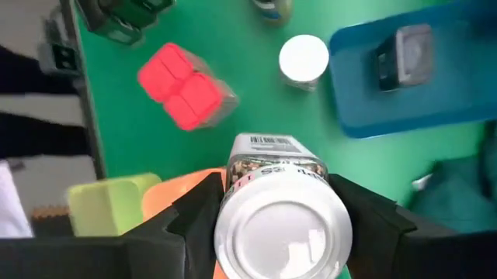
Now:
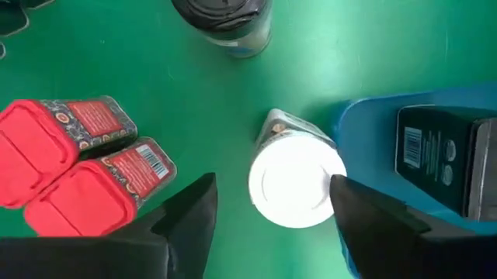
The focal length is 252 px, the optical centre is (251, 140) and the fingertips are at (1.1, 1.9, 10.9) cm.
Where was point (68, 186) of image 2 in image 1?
[190, 84]
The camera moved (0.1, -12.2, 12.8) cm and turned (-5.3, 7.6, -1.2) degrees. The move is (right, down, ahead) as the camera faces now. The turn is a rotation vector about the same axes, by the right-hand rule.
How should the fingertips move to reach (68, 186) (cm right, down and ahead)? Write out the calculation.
Same point in image 1: (190, 84)
Lens distortion: small
Without the rotation = (190, 84) rotated by (5.3, -7.6, 1.2) degrees = (153, 54)
Shift in y = 54 − 186 = -132 px
Pixels from centre = 54 − 140 = -86 px
Depth = (focal length × move down − pixels from centre × move ahead) ÷ shift = (252 × (-12.2) − (-86) × 12.8) ÷ (-132) = (-3074.4 − (-1100.8)) ÷ (-132) = -1973.6 ÷ (-132) = 15.0 cm
Right of the camera ≈ -11.1 cm
Down from the camera ≈ 2.8 cm
Offset = (right, down, depth) − fingertips = (-11.1, 2.8, 15.0) − (1.1, 1.9, 10.9) = (-12.2, 0.9, 4.1) cm
If I closed now, would that point be between the fingertips? no
